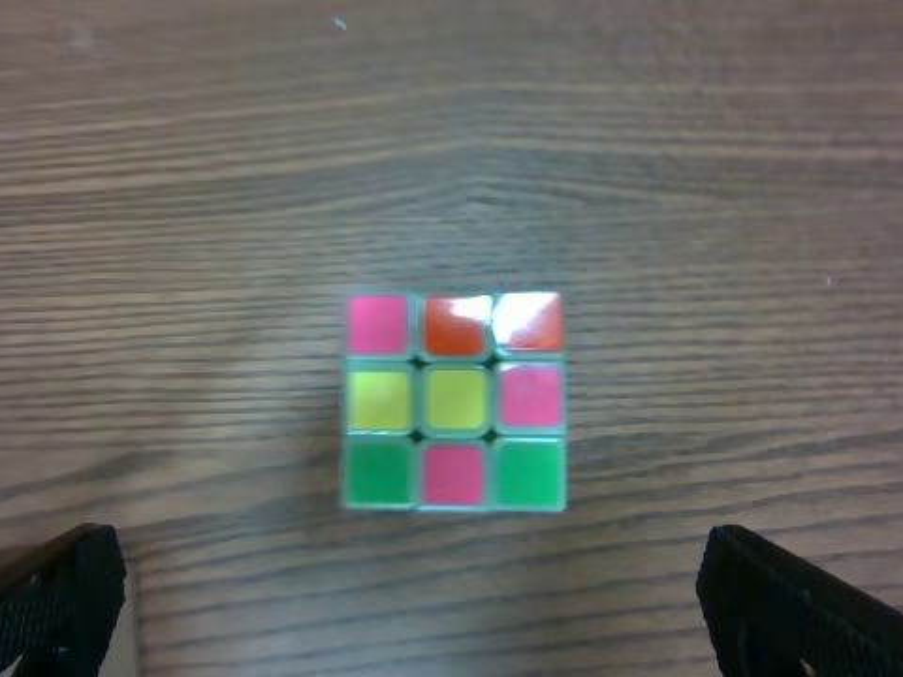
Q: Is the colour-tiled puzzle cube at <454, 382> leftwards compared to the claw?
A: no
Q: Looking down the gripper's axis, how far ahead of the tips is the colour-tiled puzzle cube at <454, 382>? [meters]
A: approximately 0.061 metres
